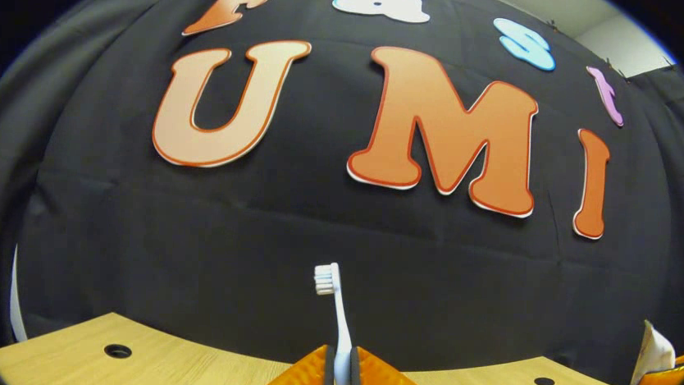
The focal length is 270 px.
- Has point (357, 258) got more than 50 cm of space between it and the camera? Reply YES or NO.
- NO
